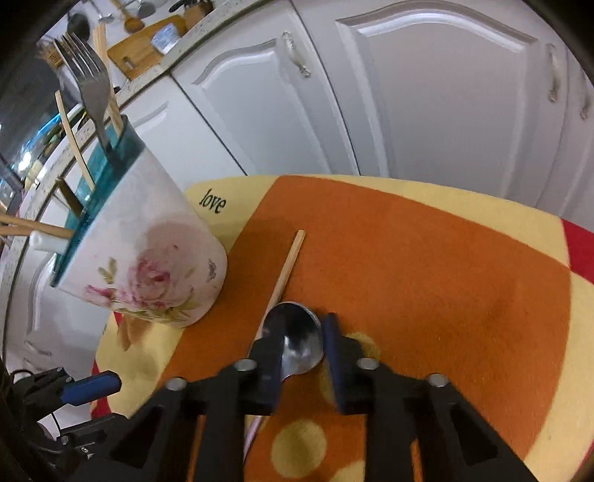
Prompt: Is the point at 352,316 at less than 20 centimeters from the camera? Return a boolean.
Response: True

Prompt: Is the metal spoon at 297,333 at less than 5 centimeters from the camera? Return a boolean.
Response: False

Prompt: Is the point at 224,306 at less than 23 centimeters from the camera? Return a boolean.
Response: True

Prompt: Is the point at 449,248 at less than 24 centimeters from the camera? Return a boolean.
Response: True

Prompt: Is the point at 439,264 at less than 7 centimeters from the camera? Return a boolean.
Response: False

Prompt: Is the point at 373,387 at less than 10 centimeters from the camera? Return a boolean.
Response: True

